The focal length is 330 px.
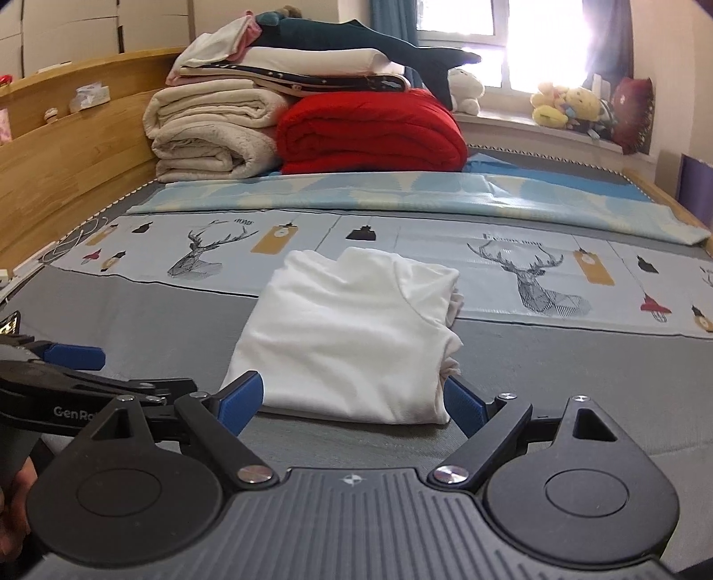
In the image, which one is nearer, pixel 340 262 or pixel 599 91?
pixel 340 262

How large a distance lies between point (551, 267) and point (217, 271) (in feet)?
1.98

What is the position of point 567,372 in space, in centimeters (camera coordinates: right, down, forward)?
(25.6, 8.8, 33.4)

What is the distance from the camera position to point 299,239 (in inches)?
25.41

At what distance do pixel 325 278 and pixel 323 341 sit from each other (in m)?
0.12

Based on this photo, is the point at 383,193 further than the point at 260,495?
Yes

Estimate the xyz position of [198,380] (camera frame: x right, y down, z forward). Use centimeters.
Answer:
(-19.0, 9.9, 36.5)

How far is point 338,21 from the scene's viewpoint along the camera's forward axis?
1.09 meters

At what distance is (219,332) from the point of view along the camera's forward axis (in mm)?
435

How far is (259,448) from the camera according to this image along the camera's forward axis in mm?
291

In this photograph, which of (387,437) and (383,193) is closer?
(387,437)

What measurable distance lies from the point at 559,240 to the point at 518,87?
187.2cm

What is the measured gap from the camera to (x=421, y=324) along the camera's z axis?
0.35 m

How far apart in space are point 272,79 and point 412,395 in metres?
1.09

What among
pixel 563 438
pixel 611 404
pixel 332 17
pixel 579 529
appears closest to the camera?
pixel 579 529

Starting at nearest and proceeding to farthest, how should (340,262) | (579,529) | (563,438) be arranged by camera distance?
(579,529), (563,438), (340,262)

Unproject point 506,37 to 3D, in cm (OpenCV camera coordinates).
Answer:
(101.6, -173.9, 152.8)

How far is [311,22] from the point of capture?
2.990 feet

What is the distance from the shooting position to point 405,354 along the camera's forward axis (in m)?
0.32

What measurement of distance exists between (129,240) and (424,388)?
82.4cm

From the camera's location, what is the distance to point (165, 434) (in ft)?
0.26

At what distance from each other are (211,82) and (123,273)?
78.8 centimetres

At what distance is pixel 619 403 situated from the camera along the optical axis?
28.3 centimetres
